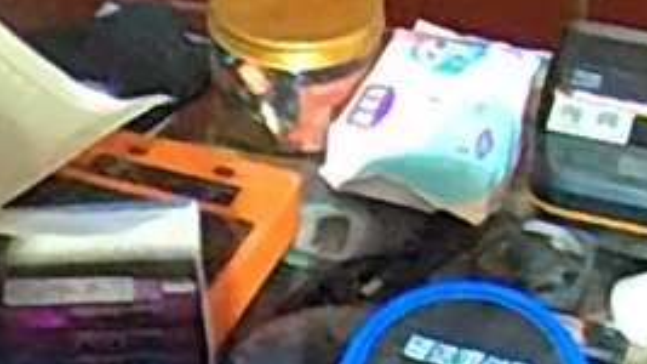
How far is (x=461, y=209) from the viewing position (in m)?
0.625

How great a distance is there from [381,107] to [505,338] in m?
0.250

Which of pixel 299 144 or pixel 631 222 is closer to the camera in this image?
pixel 631 222

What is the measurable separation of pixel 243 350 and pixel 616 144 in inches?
7.68

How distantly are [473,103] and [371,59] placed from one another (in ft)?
0.211

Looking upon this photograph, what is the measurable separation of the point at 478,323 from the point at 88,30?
1.369ft

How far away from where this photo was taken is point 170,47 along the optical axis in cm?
76.2

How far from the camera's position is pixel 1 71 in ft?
2.172

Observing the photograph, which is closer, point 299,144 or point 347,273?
point 347,273

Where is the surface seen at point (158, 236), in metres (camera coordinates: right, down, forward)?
(-0.055, 0.018, 0.484)

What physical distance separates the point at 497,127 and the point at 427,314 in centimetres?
21.6

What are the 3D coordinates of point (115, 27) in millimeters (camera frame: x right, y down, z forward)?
(-114, -84, 781)

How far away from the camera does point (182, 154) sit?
24.79 inches

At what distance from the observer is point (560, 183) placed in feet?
2.074

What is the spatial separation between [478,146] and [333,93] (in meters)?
0.083

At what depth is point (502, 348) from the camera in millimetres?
430

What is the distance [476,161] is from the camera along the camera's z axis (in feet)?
2.076

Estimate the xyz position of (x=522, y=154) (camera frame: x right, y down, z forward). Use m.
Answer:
(0.092, -0.013, 0.647)

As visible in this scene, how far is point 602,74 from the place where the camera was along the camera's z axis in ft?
2.135

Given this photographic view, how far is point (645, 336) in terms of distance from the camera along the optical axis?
0.586 meters
